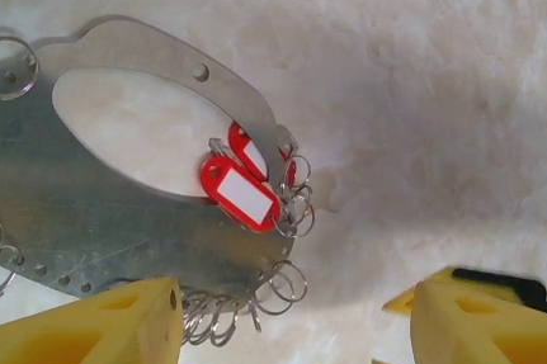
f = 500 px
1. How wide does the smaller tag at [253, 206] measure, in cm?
roughly 2.2 centimeters
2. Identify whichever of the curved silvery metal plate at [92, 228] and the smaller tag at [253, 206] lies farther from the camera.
That's the smaller tag.
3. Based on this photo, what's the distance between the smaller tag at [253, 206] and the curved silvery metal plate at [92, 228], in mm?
Close to 79 millimeters.
